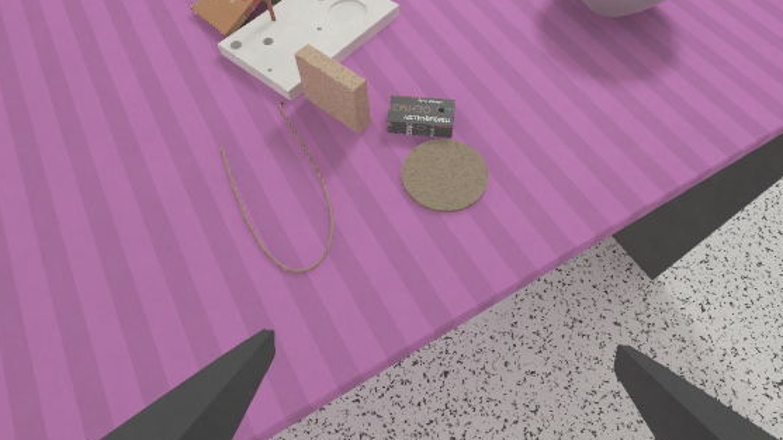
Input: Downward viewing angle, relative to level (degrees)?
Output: 60
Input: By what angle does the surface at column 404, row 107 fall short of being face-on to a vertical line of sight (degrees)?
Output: 0
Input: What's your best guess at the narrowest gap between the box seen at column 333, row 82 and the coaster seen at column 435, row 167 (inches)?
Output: 2
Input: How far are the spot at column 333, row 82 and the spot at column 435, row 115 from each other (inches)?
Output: 4
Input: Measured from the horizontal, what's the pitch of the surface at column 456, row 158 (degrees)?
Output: 0
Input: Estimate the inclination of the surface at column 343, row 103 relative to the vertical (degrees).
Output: 0
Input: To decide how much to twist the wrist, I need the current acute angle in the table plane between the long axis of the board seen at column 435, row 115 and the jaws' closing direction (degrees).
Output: 3
